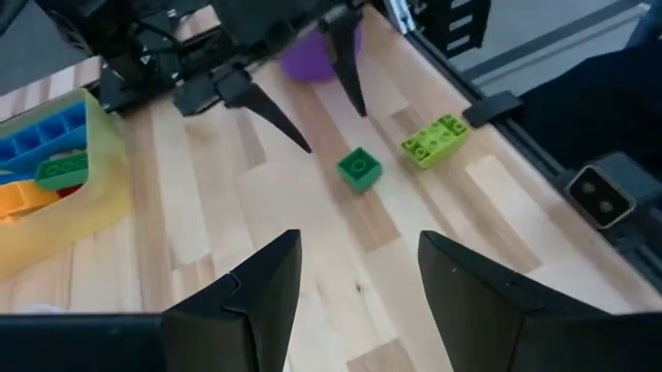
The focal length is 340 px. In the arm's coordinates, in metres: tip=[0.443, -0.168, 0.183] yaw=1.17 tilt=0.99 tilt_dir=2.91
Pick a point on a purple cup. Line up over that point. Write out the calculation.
Purple cup: pixel (306, 66)
Where the gripper would land: (405, 351)
Gap right in the image: about -0.078 m
Gap up in the image: about 0.312 m
Image right, in the arm's axes = (cos(yaw), sin(yaw)) = (cos(1.17), sin(1.17)) = (0.390, 0.921)
Image up, in the arm's axes = (-sin(yaw), cos(yaw)) = (-0.921, 0.390)
Move = gap right * image right + gap up * image up = -0.078 * (0.390, 0.921) + 0.312 * (-0.921, 0.390) = (-0.318, 0.050) m
New position = tip + move = (0.443, -0.168) + (-0.318, 0.050) = (0.125, -0.118) m
Length of the move = sqrt((-0.318)^2 + 0.050^2) = 0.322 m
Lined up before moving (within 0.02 m)? 0.322 >= 0.02, so no
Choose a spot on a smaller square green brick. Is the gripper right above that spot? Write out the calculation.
Smaller square green brick: pixel (359, 168)
Where the gripper would land: (405, 351)
Gap right in the image: about -0.025 m
Gap up in the image: about 0.166 m
Image right, in the arm's axes = (cos(yaw), sin(yaw)) = (cos(1.17), sin(1.17)) = (0.390, 0.921)
Image up, in the arm's axes = (-sin(yaw), cos(yaw)) = (-0.921, 0.390)
Move = gap right * image right + gap up * image up = -0.025 * (0.390, 0.921) + 0.166 * (-0.921, 0.390) = (-0.163, 0.042) m
New position = tip + move = (0.443, -0.168) + (-0.163, 0.042) = (0.280, -0.126) m
Length of the move = sqrt((-0.163)^2 + 0.042^2) = 0.168 m
Lined up (within 0.02 m)? 0.168 >= 0.02, so no
